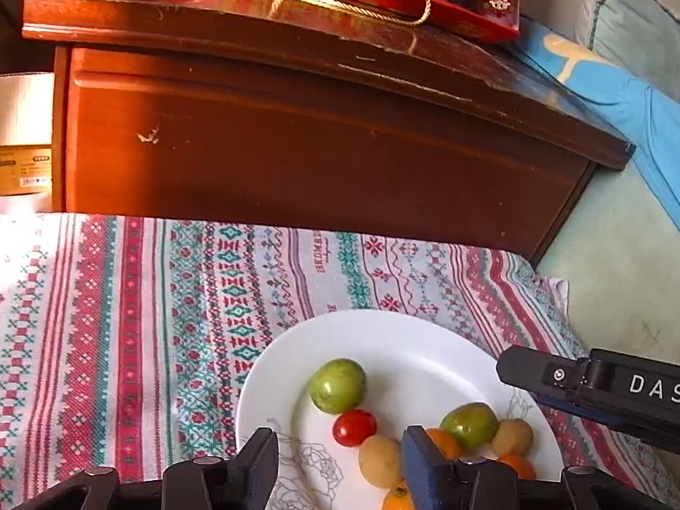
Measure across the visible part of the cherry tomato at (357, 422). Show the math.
Physical size ~ 2.4 cm
Endpoints: (336, 440), (370, 413)
Size in pixels = sqrt((370 - 336)**2 + (440 - 413)**2) = 43 px
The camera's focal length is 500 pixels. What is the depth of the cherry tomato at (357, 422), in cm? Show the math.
Depth = focal length * physical size / size in pixels = 500 * 2.4 / 43 = 27.9 cm
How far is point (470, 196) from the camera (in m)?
0.407
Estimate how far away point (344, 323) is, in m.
0.325
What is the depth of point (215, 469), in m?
0.098
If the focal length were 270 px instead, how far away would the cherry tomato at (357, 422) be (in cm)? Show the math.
Depth = focal length * physical size / size in pixels = 270 * 2.4 / 43 = 15.1 cm
